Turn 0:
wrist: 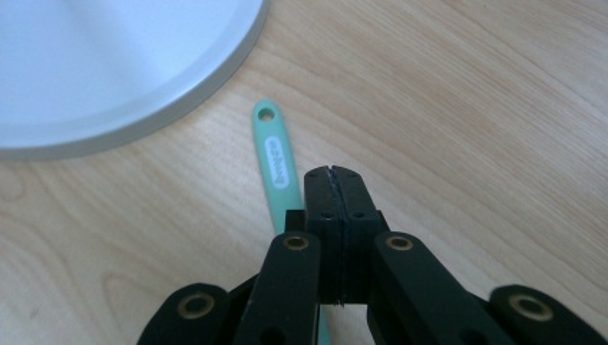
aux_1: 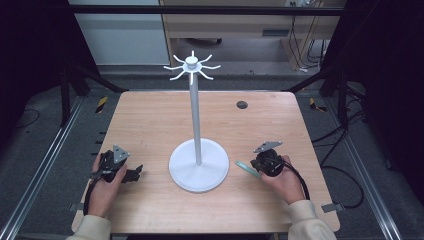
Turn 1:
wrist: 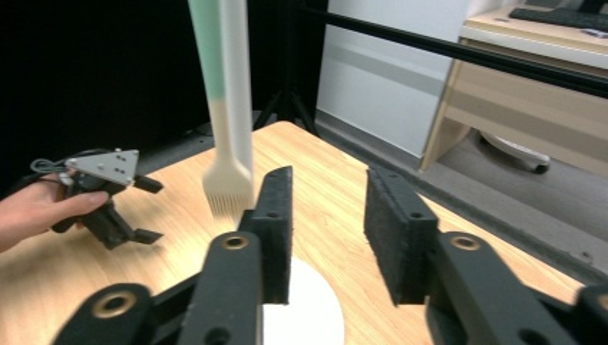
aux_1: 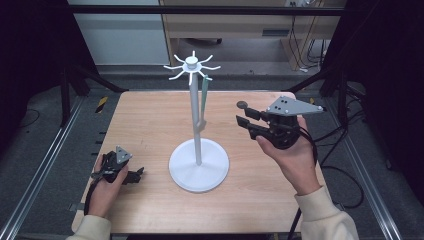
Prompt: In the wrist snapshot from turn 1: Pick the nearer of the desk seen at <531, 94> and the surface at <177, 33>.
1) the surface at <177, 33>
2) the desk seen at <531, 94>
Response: 2

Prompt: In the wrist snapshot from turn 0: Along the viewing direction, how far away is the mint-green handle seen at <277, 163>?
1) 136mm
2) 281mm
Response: 1

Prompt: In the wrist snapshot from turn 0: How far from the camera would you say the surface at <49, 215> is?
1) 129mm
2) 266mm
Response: 1

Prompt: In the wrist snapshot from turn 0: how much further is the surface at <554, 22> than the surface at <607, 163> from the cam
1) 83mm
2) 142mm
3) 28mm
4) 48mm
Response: 3

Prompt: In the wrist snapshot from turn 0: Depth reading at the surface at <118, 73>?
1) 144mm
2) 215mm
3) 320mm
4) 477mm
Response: 1

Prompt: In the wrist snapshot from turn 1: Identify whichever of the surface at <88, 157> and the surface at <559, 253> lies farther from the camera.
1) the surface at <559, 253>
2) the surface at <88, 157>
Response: 1

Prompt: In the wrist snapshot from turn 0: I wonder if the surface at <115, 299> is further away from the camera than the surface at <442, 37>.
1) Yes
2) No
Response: 2

